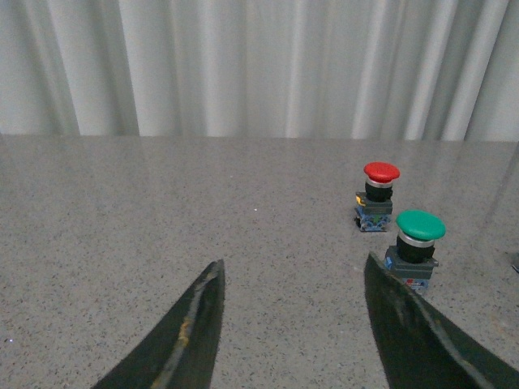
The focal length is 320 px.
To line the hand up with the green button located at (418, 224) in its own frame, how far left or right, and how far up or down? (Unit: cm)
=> Right: 12.2 cm, then down: 8.0 cm.
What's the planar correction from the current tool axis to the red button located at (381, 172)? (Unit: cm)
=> Right: 12.4 cm, then down: 8.0 cm.
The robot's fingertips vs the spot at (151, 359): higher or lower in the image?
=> Higher.
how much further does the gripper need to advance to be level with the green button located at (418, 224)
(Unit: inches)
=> 5.5 in.
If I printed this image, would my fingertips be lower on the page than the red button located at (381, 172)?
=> Yes.
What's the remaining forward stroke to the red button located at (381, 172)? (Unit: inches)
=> 9.5 in.
